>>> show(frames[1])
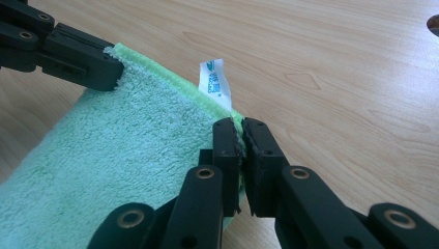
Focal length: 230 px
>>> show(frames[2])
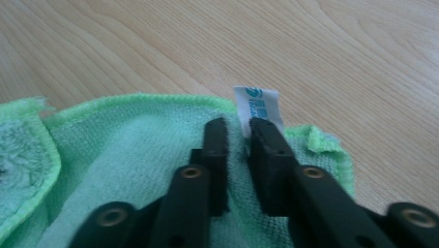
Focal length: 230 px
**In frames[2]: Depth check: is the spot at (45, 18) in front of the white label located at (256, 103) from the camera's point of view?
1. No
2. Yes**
1

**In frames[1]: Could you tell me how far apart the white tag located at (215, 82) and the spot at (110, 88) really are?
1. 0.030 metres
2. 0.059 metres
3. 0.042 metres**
2

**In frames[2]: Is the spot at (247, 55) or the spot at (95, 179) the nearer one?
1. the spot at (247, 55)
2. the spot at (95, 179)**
2

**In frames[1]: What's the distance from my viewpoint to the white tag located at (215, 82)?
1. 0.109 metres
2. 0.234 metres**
1

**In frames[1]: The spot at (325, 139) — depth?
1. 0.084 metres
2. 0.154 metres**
2

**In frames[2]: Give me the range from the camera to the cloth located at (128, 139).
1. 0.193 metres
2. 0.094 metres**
2

